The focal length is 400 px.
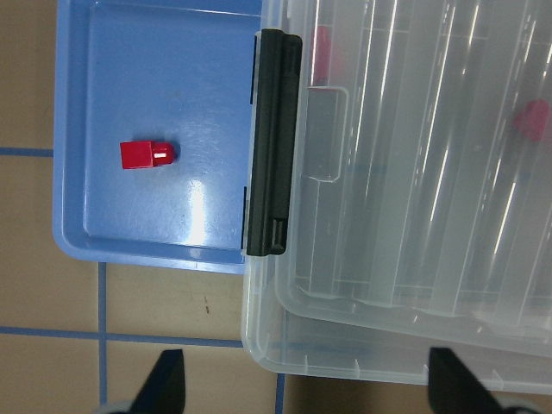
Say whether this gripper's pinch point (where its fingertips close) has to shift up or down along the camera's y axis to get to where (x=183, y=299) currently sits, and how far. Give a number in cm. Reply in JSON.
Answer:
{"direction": "down", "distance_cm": 6.2}

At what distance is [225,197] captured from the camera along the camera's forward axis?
1.635ft

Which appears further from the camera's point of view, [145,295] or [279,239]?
[145,295]

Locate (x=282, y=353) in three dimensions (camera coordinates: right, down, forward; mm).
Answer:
(3, 130, 355)

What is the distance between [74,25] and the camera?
461 millimetres

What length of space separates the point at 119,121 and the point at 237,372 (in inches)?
14.01

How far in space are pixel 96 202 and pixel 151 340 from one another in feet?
0.634

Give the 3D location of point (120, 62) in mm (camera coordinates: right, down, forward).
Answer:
(-192, -174, 480)

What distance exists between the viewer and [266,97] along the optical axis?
315 millimetres

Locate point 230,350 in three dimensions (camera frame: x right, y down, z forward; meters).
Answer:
(-0.064, 0.190, 0.525)

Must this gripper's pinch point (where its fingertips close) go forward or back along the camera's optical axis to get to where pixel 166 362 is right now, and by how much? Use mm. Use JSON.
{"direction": "back", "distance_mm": 28}

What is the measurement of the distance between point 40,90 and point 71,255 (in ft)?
0.678

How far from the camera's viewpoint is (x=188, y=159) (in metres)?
0.494

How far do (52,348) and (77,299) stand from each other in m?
0.079

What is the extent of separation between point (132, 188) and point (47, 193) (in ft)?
0.358

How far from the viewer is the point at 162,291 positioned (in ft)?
1.694

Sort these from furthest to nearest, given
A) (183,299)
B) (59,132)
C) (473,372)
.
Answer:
(183,299) > (59,132) > (473,372)

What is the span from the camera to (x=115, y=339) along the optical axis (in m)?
0.526

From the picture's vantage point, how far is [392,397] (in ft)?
1.728

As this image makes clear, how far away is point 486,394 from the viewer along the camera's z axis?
111mm

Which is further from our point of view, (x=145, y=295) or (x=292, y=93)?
(x=145, y=295)

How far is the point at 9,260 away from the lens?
1.694 ft

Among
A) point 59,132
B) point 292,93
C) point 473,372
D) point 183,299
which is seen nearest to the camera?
point 292,93

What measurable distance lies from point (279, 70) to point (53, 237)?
0.380m

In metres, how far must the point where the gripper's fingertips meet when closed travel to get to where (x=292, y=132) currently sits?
0.204

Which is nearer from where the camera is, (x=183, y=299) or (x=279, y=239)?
(x=279, y=239)

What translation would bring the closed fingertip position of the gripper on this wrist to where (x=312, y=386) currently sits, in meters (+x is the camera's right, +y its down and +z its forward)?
(0.032, 0.180, 0.367)
